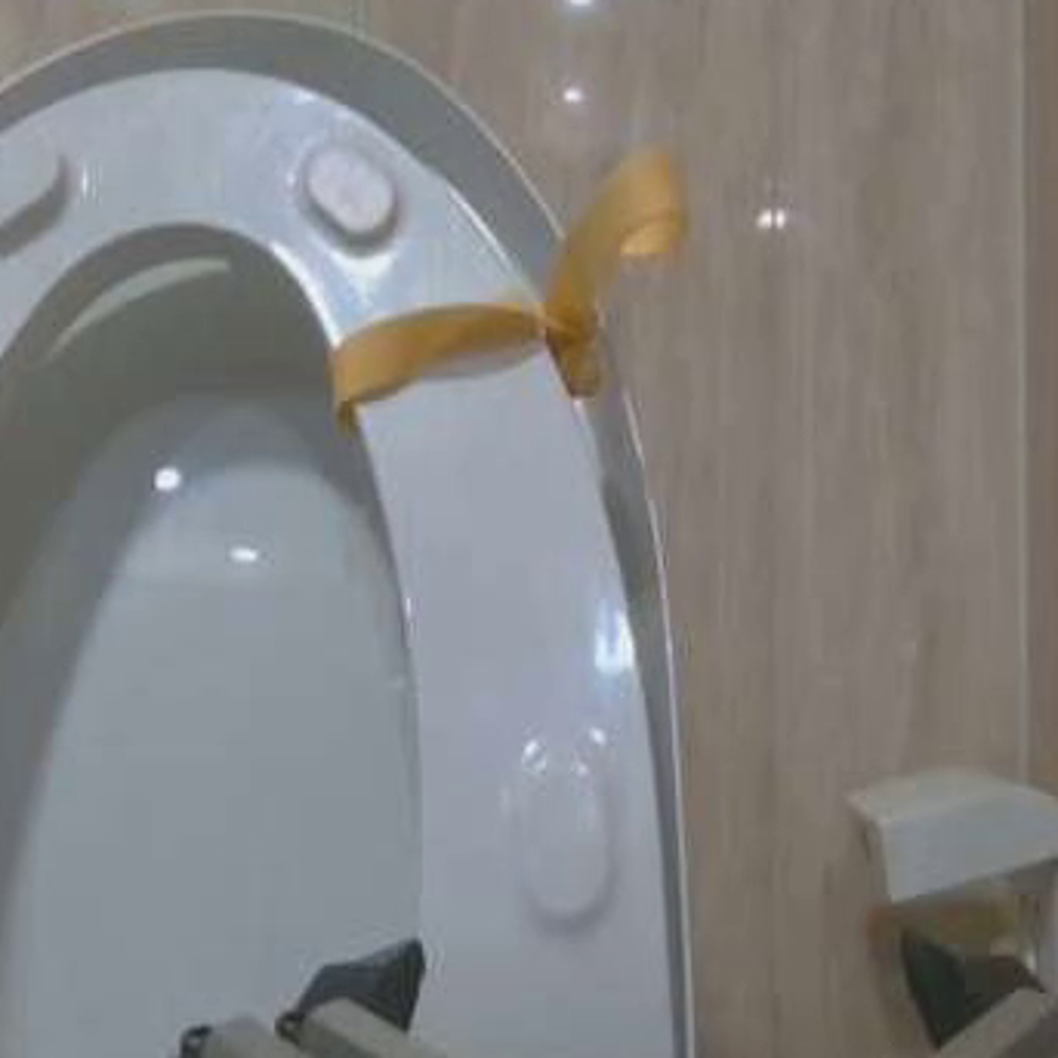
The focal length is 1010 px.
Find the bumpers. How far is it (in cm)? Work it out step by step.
Location: (350, 195)
Edges: (311, 154), (387, 230)
Size in pixels = sqrt((387 - 311)^2 + (230 - 154)^2) = 107 px
Actual size: about 4.2 cm
Depth = focal length * actual size / size in pixels = 1010 * 4.2 / 107 = 39.6 cm
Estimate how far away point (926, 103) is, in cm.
74.1
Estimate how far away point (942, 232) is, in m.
0.734
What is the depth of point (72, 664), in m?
0.410
